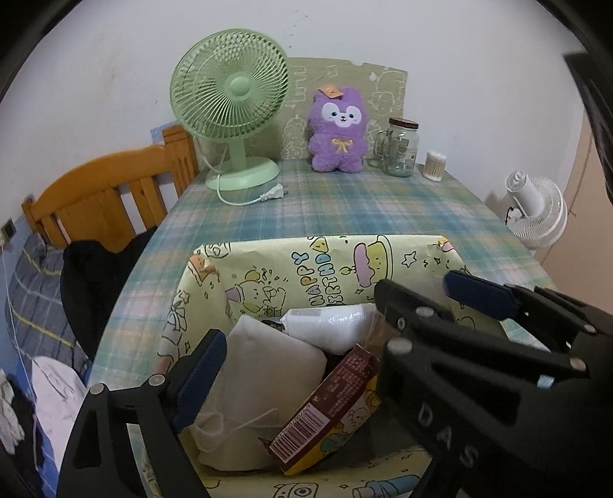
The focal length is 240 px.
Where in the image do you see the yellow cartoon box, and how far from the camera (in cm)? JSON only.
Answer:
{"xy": [268, 268], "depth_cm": 16.6}

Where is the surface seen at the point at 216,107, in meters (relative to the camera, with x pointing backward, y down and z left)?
(-0.289, -0.255, 0.148)

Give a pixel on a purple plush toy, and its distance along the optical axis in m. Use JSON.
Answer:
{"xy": [338, 129], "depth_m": 0.448}

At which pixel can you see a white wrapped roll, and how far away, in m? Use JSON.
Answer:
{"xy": [329, 326], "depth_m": 0.150}

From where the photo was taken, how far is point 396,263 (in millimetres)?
175

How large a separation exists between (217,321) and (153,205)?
2.032 ft

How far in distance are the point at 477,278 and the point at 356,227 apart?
243mm

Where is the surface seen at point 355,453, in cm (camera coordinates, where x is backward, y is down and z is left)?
(-13.1, 13.5, -3.4)

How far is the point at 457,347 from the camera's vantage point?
0.197 feet

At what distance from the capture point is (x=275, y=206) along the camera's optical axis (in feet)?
1.283

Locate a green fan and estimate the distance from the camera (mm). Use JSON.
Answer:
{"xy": [230, 87], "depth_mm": 271}

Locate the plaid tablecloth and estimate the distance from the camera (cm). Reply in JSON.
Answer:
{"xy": [363, 207], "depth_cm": 39.2}

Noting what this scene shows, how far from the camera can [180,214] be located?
0.382 m

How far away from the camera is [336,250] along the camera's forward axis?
164mm

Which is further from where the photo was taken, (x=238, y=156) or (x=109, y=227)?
(x=109, y=227)

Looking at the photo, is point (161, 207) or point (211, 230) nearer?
point (211, 230)

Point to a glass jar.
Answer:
(400, 148)

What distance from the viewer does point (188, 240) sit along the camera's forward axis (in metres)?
0.323

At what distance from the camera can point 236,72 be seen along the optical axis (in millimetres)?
263

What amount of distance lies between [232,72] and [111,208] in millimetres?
605

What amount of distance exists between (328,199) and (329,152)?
0.147 metres

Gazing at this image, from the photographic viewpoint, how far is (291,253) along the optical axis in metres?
0.160

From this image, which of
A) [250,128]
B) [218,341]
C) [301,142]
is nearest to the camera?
[218,341]
